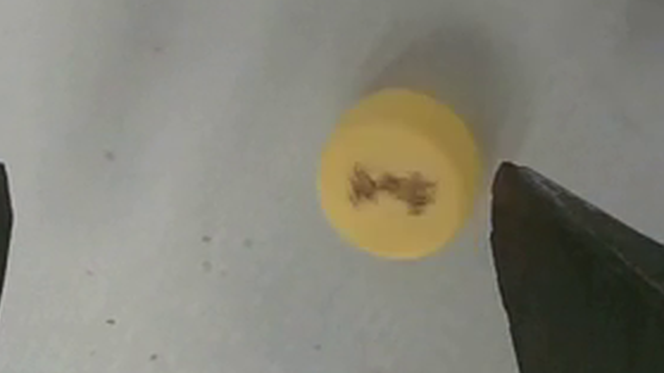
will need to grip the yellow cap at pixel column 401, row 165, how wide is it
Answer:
Approximately 3 cm.
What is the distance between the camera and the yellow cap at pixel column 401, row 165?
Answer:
It's roughly 17 cm from the lens.
